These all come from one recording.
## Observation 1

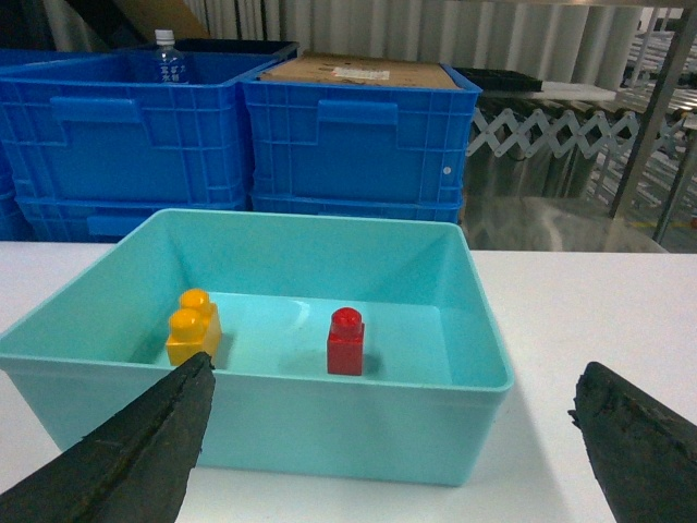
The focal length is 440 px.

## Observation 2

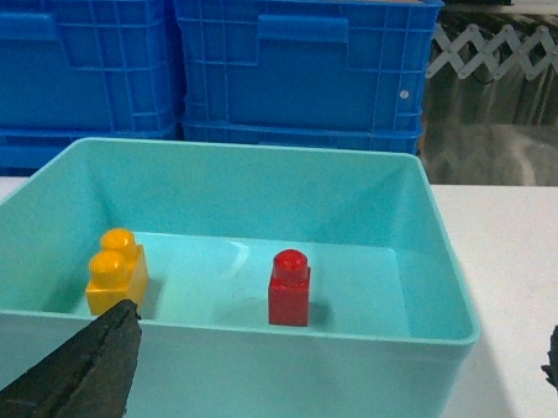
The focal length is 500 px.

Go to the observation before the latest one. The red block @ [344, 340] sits 36.4 cm from the camera.
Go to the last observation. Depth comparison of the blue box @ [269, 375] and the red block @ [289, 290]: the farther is the red block.
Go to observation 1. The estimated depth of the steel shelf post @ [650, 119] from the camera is 98.2 cm.
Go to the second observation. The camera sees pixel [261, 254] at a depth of 46.7 cm.
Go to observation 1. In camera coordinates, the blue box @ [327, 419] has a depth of 26.0 cm.
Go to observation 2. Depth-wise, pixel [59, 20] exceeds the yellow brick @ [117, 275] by 17.9 cm.
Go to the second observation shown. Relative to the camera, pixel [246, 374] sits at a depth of 26.3 cm.
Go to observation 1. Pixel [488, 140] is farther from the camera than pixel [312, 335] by 84.9 cm.
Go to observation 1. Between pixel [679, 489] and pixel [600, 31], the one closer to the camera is pixel [679, 489].
